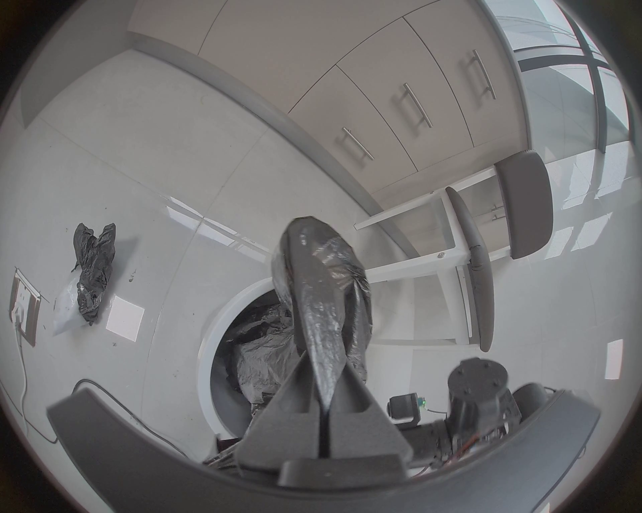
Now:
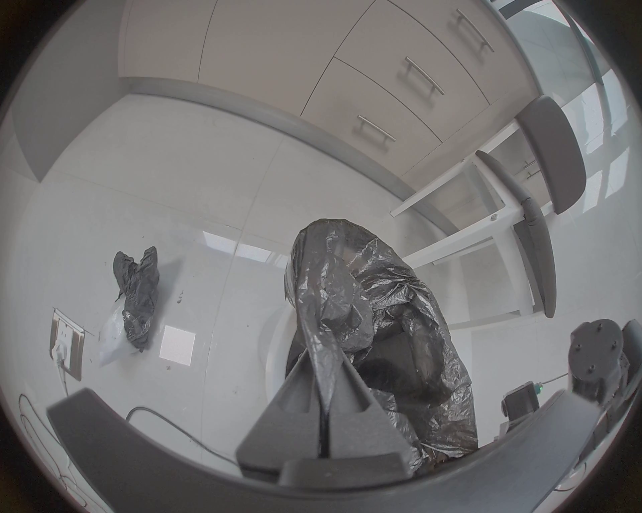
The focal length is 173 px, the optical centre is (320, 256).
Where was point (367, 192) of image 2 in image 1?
[336, 201]
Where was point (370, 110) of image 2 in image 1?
[356, 124]
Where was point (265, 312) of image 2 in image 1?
[212, 302]
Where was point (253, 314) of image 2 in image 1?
[200, 303]
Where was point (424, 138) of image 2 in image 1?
[401, 163]
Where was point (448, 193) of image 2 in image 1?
[413, 218]
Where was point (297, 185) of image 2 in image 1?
[268, 182]
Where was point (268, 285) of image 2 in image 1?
[219, 276]
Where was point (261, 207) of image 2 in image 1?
[227, 198]
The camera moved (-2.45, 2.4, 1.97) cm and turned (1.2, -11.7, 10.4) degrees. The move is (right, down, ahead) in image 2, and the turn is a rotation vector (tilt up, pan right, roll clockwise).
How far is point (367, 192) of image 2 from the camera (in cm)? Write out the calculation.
In image 1: (336, 201)
Lens distortion: small
Without the rotation = (336, 201) rotated by (-1.2, 11.7, -10.4) degrees = (362, 198)
Parallax in y = 198 - 192 = 6 px, too small to triangulate
Estimated depth ≈ 68.1 cm
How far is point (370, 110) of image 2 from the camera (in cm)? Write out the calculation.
In image 1: (356, 124)
Lens distortion: too large to triangulate
Estimated depth ≈ 42.1 cm
